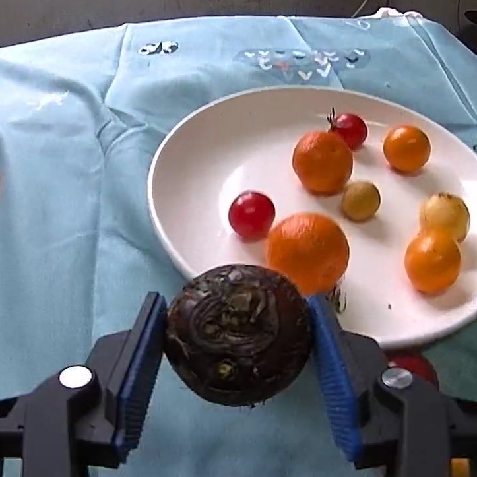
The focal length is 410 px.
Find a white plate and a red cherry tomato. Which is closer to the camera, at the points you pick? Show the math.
White plate: pixel (233, 146), depth ≈ 32.2 cm
Red cherry tomato: pixel (251, 215), depth ≈ 24.7 cm
Depths: 24.7 < 32.2
Closer to the camera: red cherry tomato
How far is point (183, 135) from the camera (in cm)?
30.2
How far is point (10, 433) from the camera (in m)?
0.062
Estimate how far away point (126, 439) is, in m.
0.068
